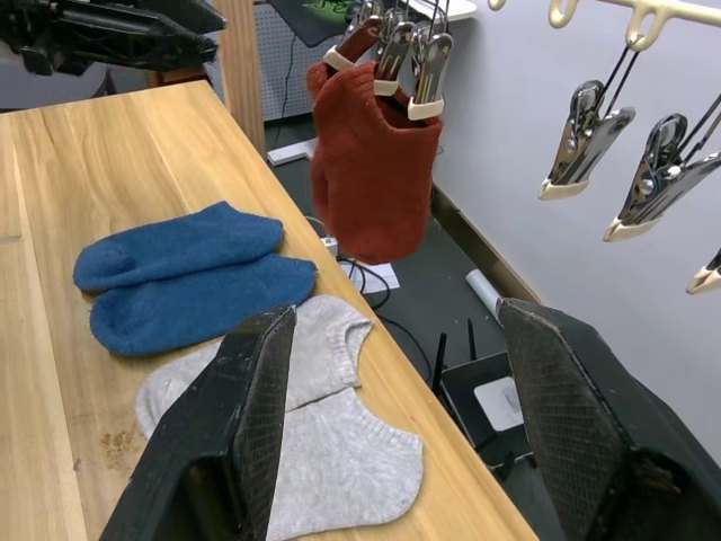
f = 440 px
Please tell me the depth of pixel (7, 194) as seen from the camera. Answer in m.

Its depth is about 0.459 m.

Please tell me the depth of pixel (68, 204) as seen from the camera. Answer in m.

Its depth is about 0.458 m.

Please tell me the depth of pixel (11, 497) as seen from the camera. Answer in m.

Its depth is about 0.271 m.

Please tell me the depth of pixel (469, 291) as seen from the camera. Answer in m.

Its depth is about 1.220 m.

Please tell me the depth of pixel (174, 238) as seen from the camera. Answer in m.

Its depth is about 0.413 m.

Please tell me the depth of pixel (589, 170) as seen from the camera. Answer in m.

Its depth is about 0.248 m.

